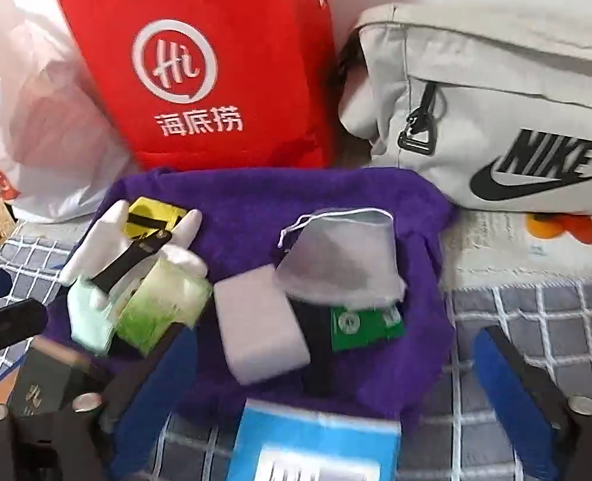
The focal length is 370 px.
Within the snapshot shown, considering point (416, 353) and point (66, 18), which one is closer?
point (416, 353)

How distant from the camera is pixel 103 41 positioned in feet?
0.889

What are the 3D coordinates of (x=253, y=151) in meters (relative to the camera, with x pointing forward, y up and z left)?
(0.343, 0.085, 0.042)

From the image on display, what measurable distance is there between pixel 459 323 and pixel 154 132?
0.341 meters

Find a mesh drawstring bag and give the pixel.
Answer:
[346,257]

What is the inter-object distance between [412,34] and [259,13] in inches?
4.63

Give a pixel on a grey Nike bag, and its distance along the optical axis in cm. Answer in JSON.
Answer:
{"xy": [524, 109], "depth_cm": 22.8}

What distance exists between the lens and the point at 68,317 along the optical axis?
0.297m

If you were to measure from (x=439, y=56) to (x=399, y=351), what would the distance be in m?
0.220

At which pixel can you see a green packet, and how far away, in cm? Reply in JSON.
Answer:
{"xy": [367, 325], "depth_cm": 26.1}

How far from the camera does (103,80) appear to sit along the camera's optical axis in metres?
0.310

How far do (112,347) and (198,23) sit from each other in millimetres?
272

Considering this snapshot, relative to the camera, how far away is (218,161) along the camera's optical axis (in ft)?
1.200

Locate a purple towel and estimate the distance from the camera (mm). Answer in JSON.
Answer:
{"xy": [269, 197], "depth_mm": 352}

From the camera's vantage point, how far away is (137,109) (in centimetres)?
33.2

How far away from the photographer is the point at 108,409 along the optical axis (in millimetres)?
74

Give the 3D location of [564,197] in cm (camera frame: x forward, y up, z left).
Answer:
(26.1, 3.7, -23.9)

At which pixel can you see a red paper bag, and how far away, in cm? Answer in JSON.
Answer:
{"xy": [210, 55], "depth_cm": 26.8}

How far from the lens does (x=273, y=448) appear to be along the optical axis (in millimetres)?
173

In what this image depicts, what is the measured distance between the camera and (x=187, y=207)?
0.373 m

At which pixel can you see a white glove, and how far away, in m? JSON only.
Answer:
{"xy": [97, 239], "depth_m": 0.287}

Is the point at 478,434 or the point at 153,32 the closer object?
the point at 478,434

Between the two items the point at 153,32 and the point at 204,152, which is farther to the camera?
the point at 204,152
